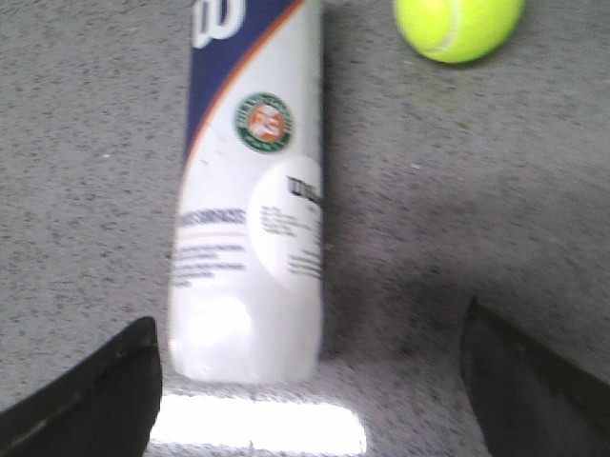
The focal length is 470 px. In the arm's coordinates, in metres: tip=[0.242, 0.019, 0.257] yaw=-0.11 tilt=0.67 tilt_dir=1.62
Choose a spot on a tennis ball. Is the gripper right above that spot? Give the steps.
Tennis ball: pixel (450, 30)
Where the gripper would land: (348, 354)
Gap right in the picture ≈ 0.064 m
Gap up in the picture ≈ 0.158 m
Picture right, in the arm's axes = (cos(yaw), sin(yaw)) = (cos(-0.11), sin(-0.11)) = (0.994, -0.110)
Picture up, in the arm's axes = (-sin(yaw), cos(yaw)) = (0.110, 0.994)
Move = gap right × picture right + gap up × picture up = 0.064 × (0.994, -0.110) + 0.158 × (0.110, 0.994) = (0.081, 0.150) m
New position = tip + move = (0.242, 0.019) + (0.081, 0.150) = (0.323, 0.169) m
Distance to move = √(0.081² + 0.150²) = 0.170 m
Lined up (within 0.02 m)? 0.170 ≥ 0.02, so no
